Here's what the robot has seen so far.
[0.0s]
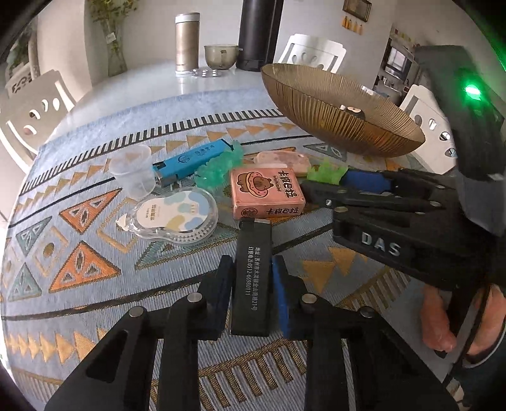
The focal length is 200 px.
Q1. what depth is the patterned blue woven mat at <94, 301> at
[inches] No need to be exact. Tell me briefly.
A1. Looks like 4in.

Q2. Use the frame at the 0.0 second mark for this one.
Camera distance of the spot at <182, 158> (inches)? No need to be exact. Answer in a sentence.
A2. It's roughly 7in from the lens.

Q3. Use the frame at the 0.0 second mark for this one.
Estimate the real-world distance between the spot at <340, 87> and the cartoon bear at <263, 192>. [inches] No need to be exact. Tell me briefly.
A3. Straight line: 13in.

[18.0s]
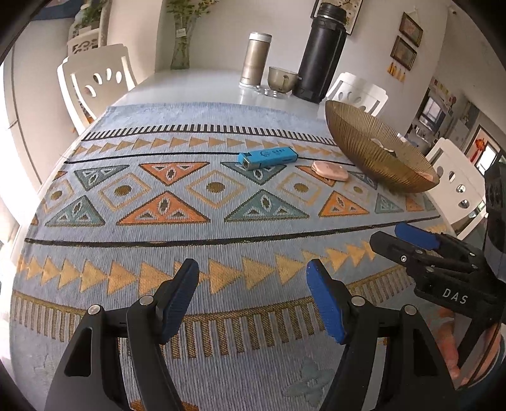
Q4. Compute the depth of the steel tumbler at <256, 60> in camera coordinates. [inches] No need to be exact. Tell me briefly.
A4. 18in or so.

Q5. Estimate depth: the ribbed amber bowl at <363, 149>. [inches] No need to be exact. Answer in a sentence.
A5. The ribbed amber bowl at <363, 149> sits about 9in away.

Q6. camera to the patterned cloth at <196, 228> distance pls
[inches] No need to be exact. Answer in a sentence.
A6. The camera is 6in from the patterned cloth at <196, 228>.

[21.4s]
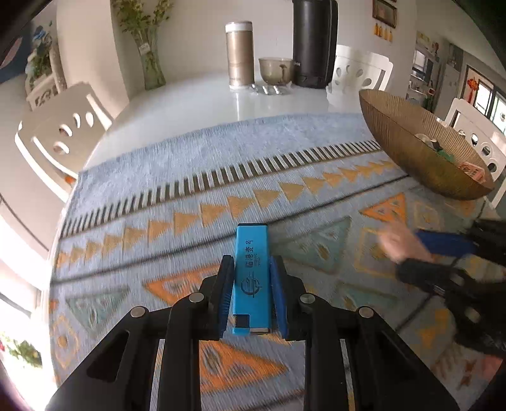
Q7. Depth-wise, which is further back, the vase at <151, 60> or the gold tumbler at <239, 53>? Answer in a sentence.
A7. The vase is further away.

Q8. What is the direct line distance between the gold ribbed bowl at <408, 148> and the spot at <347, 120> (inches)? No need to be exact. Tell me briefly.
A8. approx 7in

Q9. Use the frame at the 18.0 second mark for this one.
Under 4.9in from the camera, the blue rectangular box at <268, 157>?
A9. No

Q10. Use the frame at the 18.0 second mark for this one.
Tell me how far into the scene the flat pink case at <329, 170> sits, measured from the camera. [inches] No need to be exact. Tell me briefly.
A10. 10in.

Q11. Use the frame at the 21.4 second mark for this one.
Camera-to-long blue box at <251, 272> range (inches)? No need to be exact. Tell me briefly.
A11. Around 5in.

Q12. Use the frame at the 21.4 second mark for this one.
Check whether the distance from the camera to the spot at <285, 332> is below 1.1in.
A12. No

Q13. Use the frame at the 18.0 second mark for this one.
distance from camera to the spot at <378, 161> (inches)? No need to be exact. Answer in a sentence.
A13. The spot at <378, 161> sits about 8in away.

